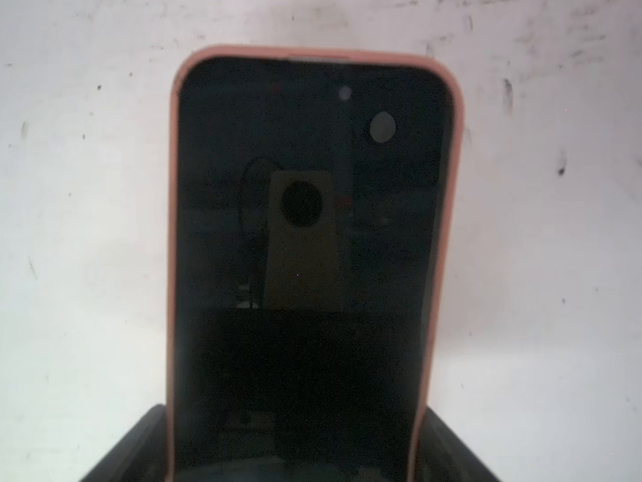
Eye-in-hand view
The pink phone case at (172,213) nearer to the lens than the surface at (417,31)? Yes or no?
Yes
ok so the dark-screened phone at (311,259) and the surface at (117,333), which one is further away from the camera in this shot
The surface at (117,333) is further away.
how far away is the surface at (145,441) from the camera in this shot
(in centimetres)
7.1 cm or so.
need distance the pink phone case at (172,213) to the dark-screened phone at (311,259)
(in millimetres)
roughly 38 mm
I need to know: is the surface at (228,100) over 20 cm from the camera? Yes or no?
No
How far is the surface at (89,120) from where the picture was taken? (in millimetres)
It's 131 mm away.
